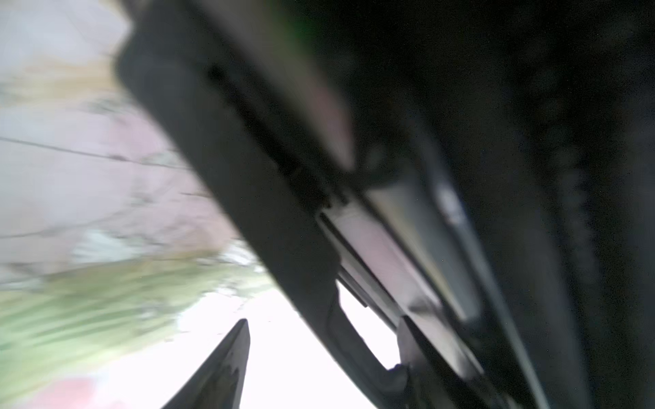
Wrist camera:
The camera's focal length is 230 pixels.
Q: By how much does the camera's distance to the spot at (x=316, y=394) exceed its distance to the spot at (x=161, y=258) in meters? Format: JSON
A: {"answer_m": 0.054}
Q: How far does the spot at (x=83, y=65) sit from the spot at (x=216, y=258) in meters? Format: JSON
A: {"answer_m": 0.083}
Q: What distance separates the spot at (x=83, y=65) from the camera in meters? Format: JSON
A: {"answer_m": 0.080}
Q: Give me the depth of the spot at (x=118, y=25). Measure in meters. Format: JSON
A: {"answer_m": 0.082}
